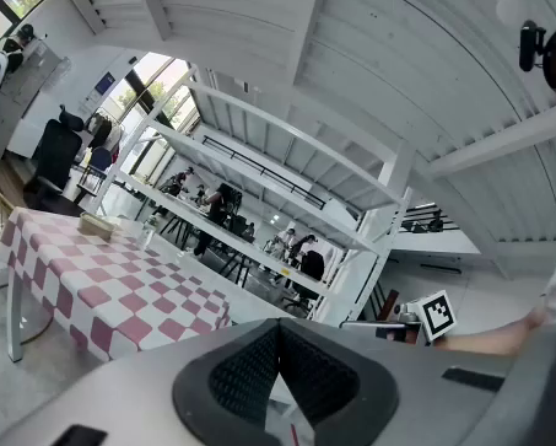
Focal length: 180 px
Query: How far away does the point at <313, 76> sit from the point where this was shot? Use a full sentence.
Result: The point at <313, 76> sits 172.2 centimeters from the camera.
Query: What's the z-distance of the point at <107, 224> from the camera? Use a full sentence.
Result: Measured from the camera, the point at <107, 224> is 69.7 centimeters away.
Query: The point at <107, 224> is how far from the point at <313, 76>? Use a full sentence.
Result: The point at <107, 224> lies at a distance from the point at <313, 76> of about 224.3 centimeters.
Query: Depth to the point at <341, 280>, please. Use a full sentence.
Result: Along the camera's viewing axis, the point at <341, 280> is 163.8 centimeters out.
Query: From the point at <269, 333>, how far is the point at <205, 151>? Use a full sentence.
Result: The distance separating the point at <269, 333> and the point at <205, 151> is roughly 123.5 centimeters.
Query: Figure out whether the point at <168, 327> or the point at <205, 151> is nearer the camera. Use a full sentence.
Result: When the point at <205, 151> and the point at <168, 327> are compared by distance to the camera, the closer is the point at <168, 327>.
